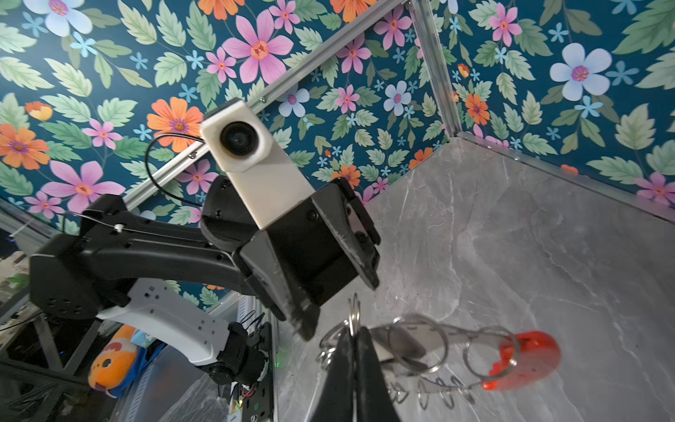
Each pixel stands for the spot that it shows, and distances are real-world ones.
[INFO] Euclidean the spot at pixel <112, 213>–the spot at pixel <92, 258>: 6.3cm
[INFO] the spot at pixel <622, 247> distance from viewpoint: 35.3cm
[INFO] the spot at pixel <92, 258> distance to camera: 25.1cm
[INFO] the spot at pixel <463, 111> camera range: 70.3cm
[INFO] less depth (the spot at pixel <112, 213> vs the spot at pixel <291, 72>): The spot at pixel <112, 213>
[INFO] sensor-to-spot at pixel <323, 127> distance: 66.7cm
